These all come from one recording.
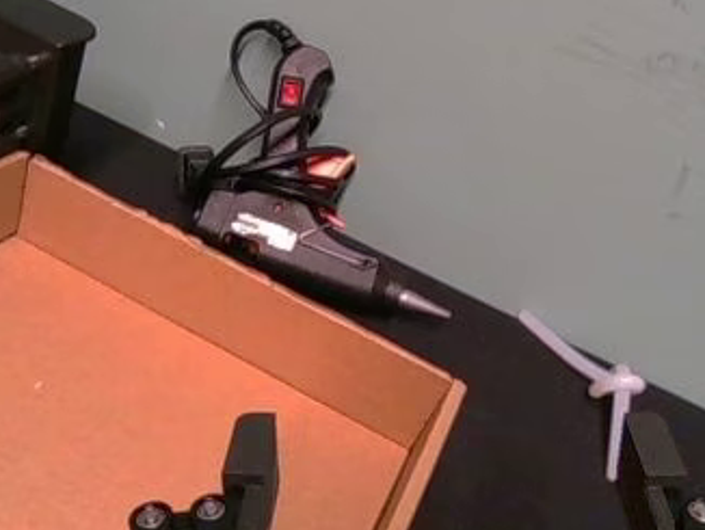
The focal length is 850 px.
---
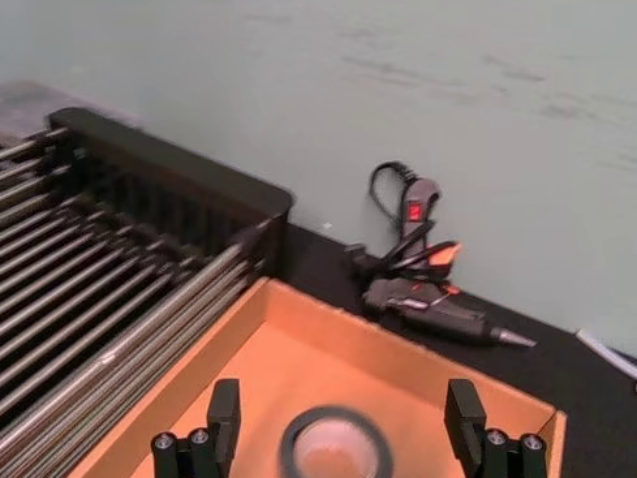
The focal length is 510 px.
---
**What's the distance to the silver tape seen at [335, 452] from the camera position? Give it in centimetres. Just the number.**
29.1

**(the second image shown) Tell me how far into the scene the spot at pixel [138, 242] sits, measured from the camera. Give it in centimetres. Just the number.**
40.5

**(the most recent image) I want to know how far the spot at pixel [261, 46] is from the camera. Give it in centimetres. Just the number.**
39.8

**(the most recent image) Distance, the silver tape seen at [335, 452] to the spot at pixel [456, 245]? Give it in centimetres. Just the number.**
17.0

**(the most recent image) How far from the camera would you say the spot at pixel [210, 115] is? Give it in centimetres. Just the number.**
45.7

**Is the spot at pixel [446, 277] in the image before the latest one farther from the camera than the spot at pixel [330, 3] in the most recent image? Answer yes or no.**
Yes.

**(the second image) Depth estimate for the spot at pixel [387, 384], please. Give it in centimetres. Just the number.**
33.4

